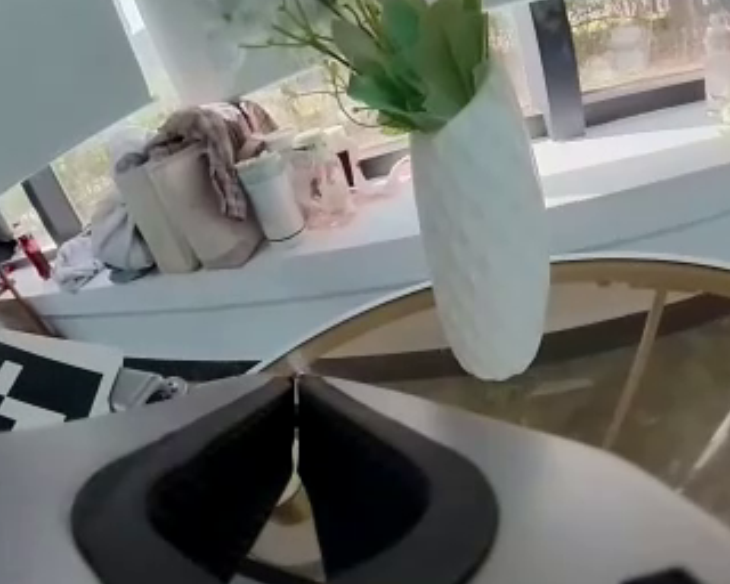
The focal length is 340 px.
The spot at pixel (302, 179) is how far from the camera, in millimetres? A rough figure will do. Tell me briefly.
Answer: I'd say 606 millimeters.
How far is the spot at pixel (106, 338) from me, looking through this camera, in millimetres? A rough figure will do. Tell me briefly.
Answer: Around 933 millimeters.
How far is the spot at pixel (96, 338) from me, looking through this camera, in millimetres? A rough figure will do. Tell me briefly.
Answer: Roughly 946 millimeters.
